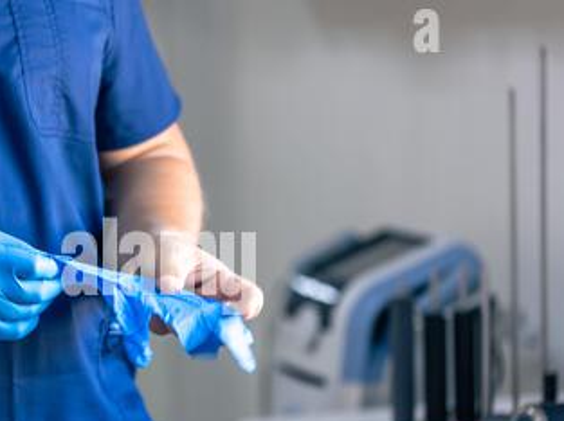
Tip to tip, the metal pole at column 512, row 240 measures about 0.39 metres.
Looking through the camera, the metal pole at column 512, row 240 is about 2.36 metres away.
